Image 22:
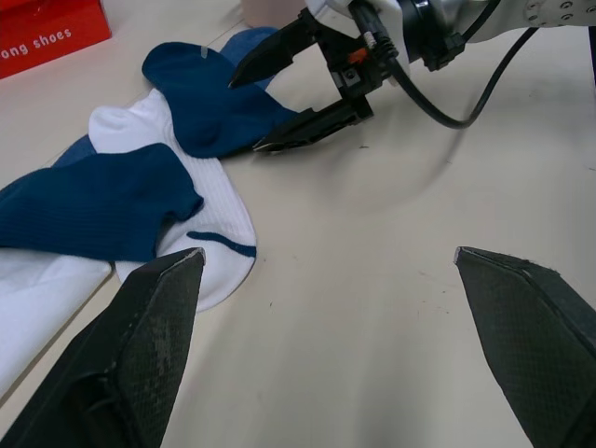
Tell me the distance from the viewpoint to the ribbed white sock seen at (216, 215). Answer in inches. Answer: Approx. 9.4 inches.
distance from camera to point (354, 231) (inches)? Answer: Approx. 8.9 inches.
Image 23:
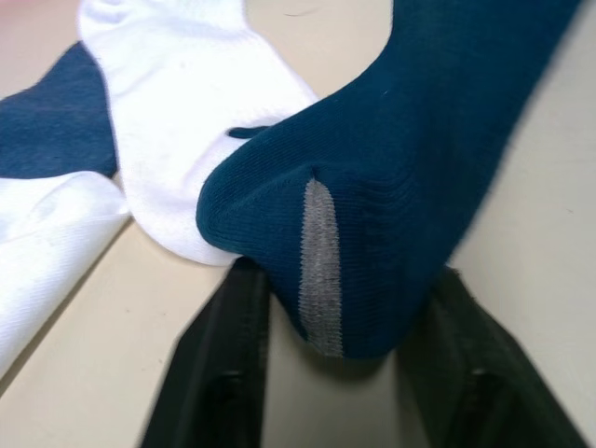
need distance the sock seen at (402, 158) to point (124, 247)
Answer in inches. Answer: Approx. 4.0 inches.
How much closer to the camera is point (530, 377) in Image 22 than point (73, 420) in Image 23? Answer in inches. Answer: 1.3 inches.
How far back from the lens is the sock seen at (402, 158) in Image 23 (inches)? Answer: Approx. 3.2 inches.
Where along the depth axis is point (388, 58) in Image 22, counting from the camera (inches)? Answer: Approx. 7.3 inches.
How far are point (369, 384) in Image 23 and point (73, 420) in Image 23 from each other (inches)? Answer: Approx. 3.3 inches.
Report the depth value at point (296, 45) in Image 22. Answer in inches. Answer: Approx. 10.3 inches.
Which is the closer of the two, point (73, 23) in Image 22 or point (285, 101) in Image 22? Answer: Point (285, 101) in Image 22.
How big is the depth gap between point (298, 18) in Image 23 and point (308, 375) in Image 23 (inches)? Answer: Approx. 4.4 inches.
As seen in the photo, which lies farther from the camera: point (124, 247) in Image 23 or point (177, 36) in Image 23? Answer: Point (177, 36) in Image 23.
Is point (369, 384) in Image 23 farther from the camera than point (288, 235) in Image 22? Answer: No.
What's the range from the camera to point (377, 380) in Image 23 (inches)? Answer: Approx. 3.3 inches.
